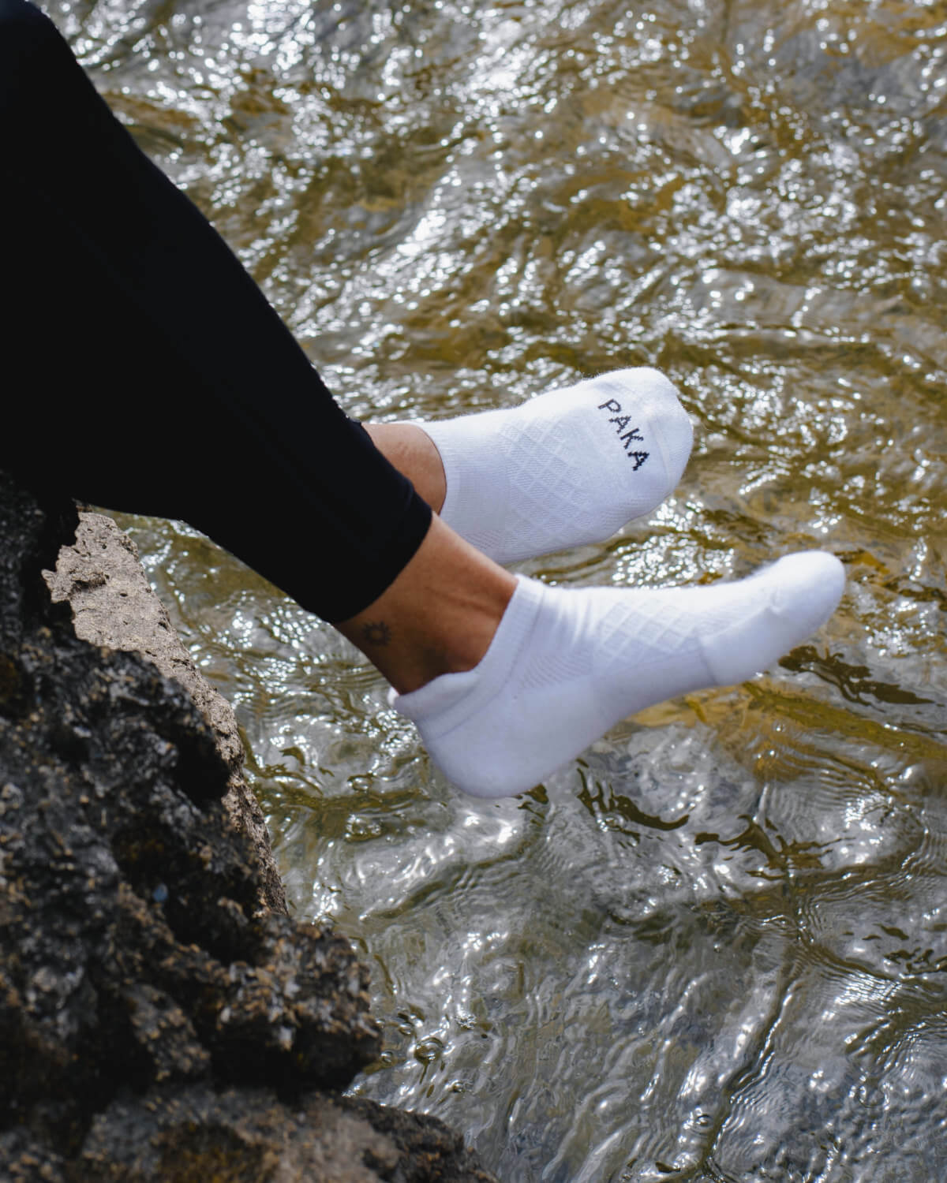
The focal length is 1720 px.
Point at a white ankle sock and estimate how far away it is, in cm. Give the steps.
Position in the image: (606, 664)
Endpoints: (421, 735), (844, 575)
Size in the image = √((844 − 421)² + (735 − 575)²) = 452 px
Real size ≈ 23.0 cm
Depth = focal length × real size / size in the image = 1720 × 23.0 / 452 = 87.5 cm
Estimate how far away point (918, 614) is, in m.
1.152
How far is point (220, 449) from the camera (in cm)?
78.8
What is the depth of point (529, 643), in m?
0.868
